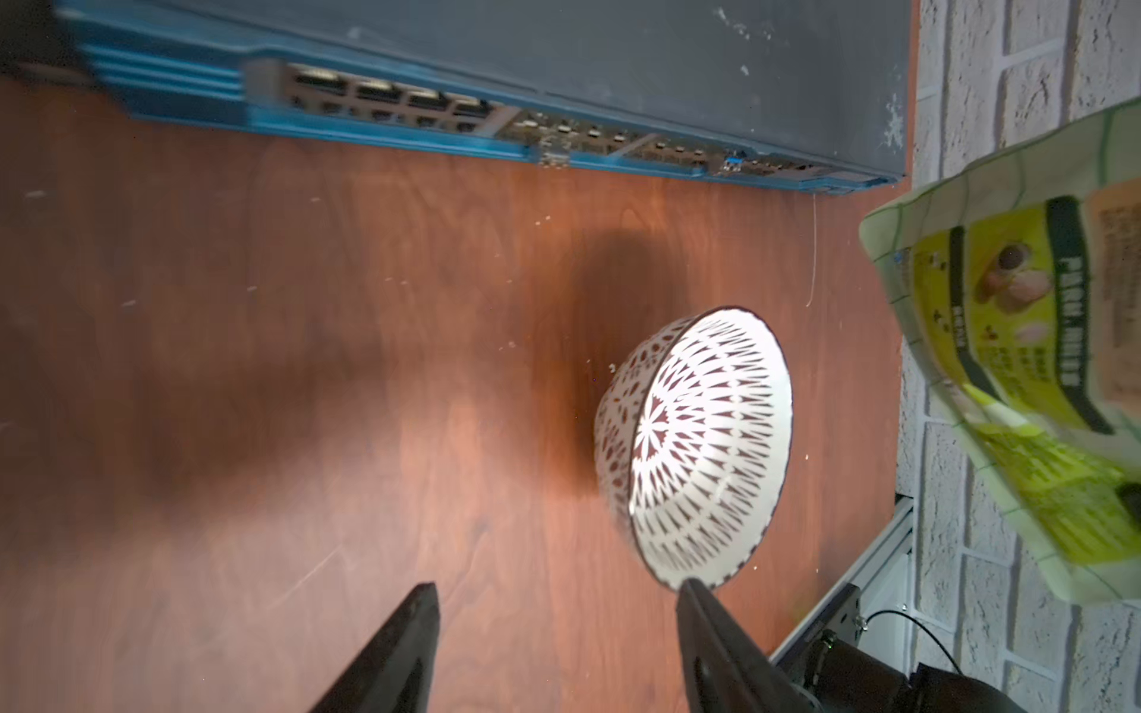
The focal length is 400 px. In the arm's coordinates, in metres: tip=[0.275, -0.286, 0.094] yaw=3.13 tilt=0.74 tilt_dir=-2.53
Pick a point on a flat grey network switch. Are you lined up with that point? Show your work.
Flat grey network switch: at (432, 110)
Going straight down, the gripper lands at: (444, 494)
Offset right in the picture ≈ -0.012 m
Offset up in the picture ≈ 0.119 m
Picture right, in the arm's axes = (cos(yaw), sin(yaw)) = (cos(3.13), sin(3.13)) = (-1.000, 0.012)
Picture up, in the arm's axes = (-sin(yaw), cos(yaw)) = (-0.012, -1.000)
Move = offset right × picture right + offset up × picture up = -0.012 × (-1.000, 0.012) + 0.119 × (-0.012, -1.000) = (0.011, -0.119) m
New position = tip + move = (0.275, -0.286) + (0.011, -0.119) = (0.286, -0.405) m
Distance to move = √(0.011² + (-0.119)²) = 0.120 m
Lined up (within 0.02 m)? 0.120 ≥ 0.02, so no
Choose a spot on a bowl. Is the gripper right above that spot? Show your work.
Bowl: at (697, 444)
Going straight down, the gripper lands at: (444, 494)
Offset right in the picture ≈ 0.132 m
Offset up in the picture ≈ 0.003 m
Picture right, in the arm's axes = (cos(yaw), sin(yaw)) = (cos(3.13), sin(3.13)) = (-1.000, 0.012)
Picture up, in the arm's axes = (-sin(yaw), cos(yaw)) = (-0.012, -1.000)
Move = offset right × picture right + offset up × picture up = 0.132 × (-1.000, 0.012) + 0.003 × (-0.012, -1.000) = (-0.132, -0.001) m
New position = tip + move = (0.275, -0.286) + (-0.132, -0.001) = (0.143, -0.287) m
Distance to move = √((-0.132)² + (-0.001)²) = 0.132 m
Lined up (within 0.02 m)? 0.132 ≥ 0.02, so no
